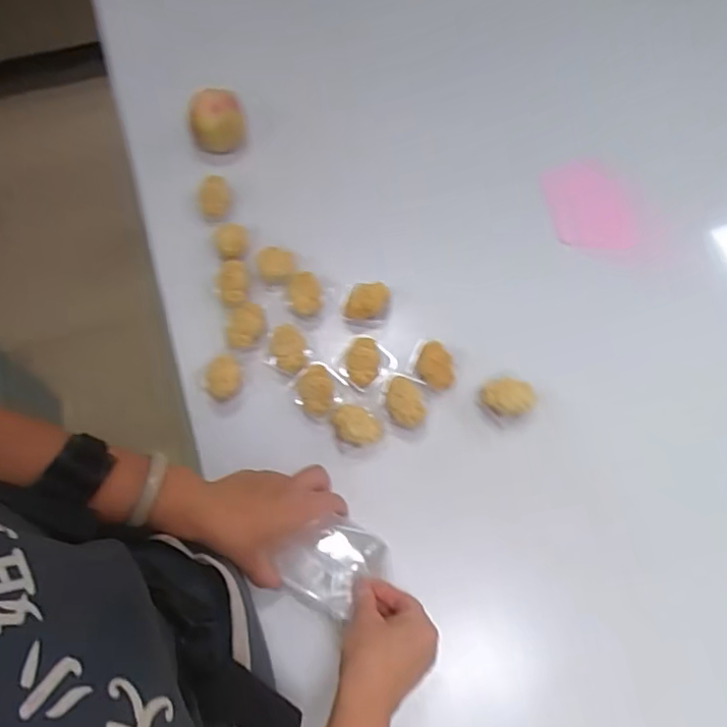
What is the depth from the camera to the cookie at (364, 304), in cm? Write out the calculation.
Edges: (344, 303), (389, 303)
Actual span parallel to the image plane ≈ 4.9 cm
Apparent span = 389 − 344 = 45 px
Focal length ≈ 580 px
Distance from the camera = focal length × actual span ÷ apparent span = 580 × 4.9 ÷ 45 = 63.2 cm
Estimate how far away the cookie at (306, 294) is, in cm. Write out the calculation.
Edges: (304, 271), (304, 318)
Actual span parallel to the image plane ≈ 5.2 cm
Apparent span = 318 − 271 = 47 px
Distance from the camera = focal length × actual span ÷ apparent span = 580 × 5.2 ÷ 47 = 64.2 cm
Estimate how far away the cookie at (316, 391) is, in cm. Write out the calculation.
Edges: (314, 364), (314, 418)
Actual span parallel to the image plane ≈ 5.5 cm
Apparent span = 418 − 364 = 54 px
Distance from the camera = focal length × actual span ÷ apparent span = 580 × 5.5 ÷ 54 = 59.1 cm
